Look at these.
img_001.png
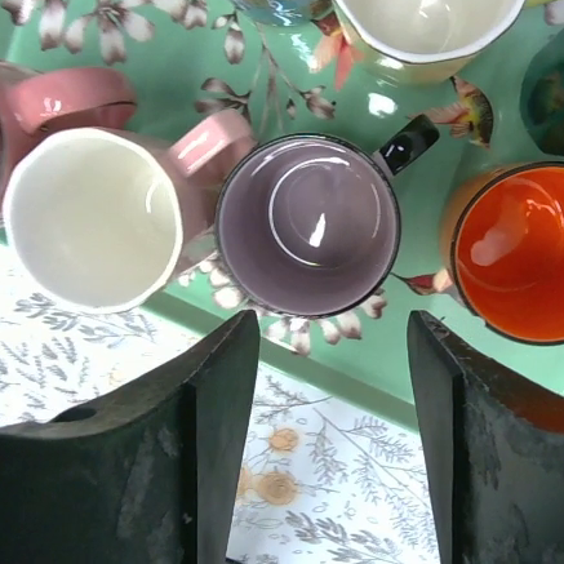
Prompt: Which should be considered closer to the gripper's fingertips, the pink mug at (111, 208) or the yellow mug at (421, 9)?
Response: The pink mug

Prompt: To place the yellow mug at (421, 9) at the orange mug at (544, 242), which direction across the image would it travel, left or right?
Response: Right

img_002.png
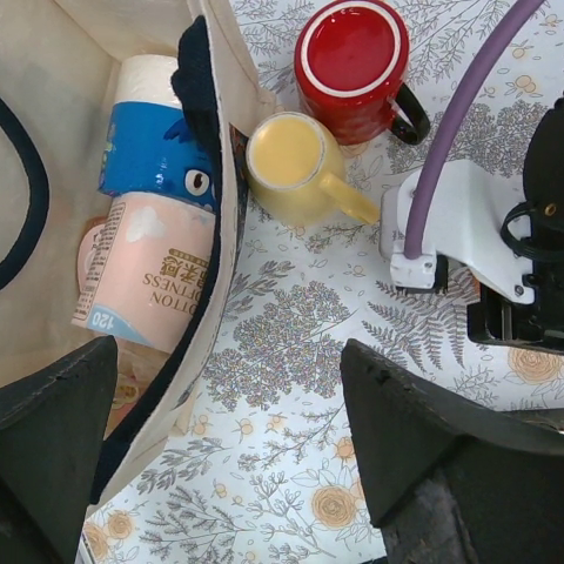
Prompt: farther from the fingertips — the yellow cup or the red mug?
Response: The red mug

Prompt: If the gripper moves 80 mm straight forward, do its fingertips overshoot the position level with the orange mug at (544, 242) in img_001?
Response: No

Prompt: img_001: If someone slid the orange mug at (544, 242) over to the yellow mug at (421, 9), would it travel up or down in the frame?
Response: Up

